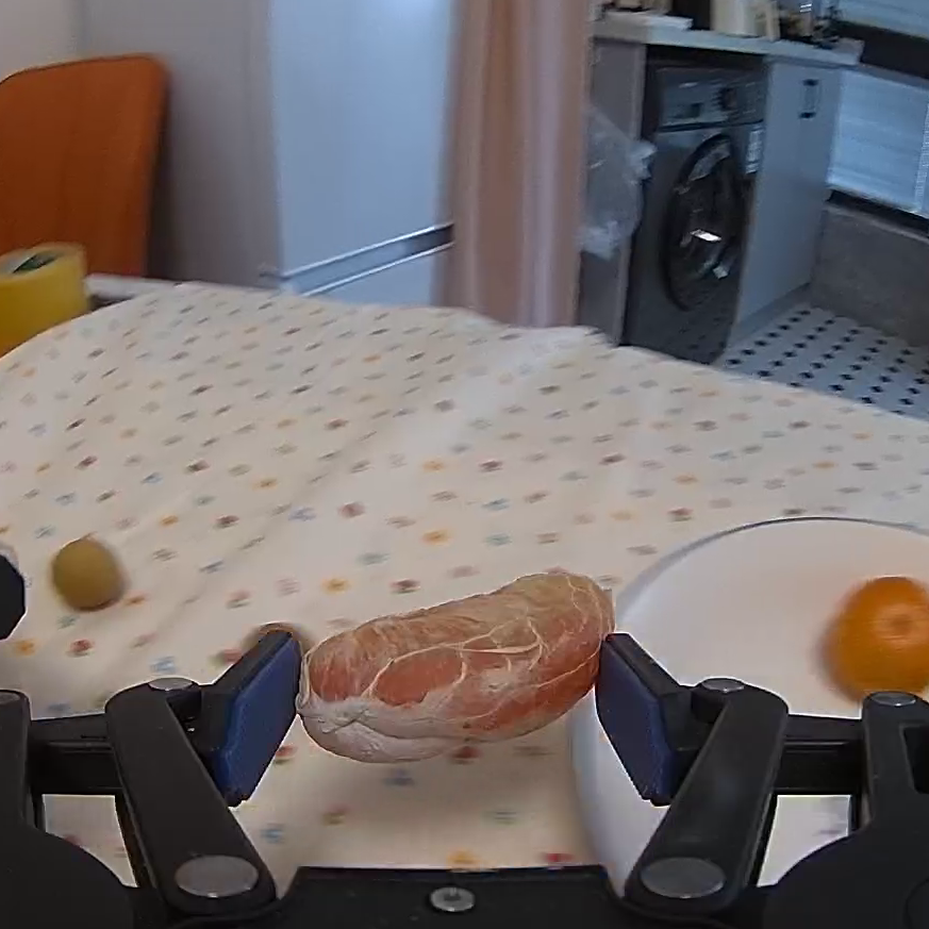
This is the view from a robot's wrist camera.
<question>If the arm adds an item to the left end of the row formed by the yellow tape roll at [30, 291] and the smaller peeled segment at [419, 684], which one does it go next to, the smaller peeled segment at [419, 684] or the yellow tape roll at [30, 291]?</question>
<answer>the yellow tape roll</answer>
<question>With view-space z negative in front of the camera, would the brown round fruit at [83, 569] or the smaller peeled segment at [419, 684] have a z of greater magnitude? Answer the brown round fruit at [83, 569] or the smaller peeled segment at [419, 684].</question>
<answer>the brown round fruit</answer>
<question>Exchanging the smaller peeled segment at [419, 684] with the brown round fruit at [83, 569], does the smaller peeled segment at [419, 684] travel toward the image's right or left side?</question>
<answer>left</answer>
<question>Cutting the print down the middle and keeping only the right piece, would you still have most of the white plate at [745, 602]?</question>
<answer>yes</answer>
